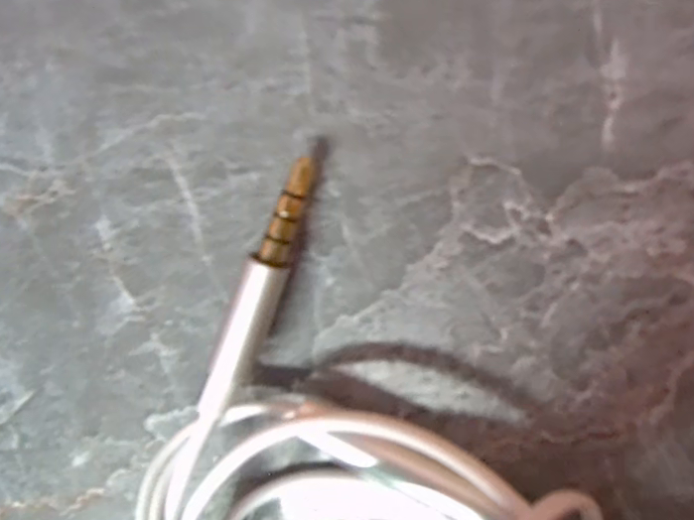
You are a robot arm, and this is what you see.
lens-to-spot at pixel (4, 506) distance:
0.136 m.
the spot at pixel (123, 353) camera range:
0.119 m.
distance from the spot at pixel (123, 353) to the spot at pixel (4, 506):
0.037 m.
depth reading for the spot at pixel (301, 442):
0.107 m.
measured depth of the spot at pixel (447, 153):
0.090 m.
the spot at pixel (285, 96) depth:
0.098 m.
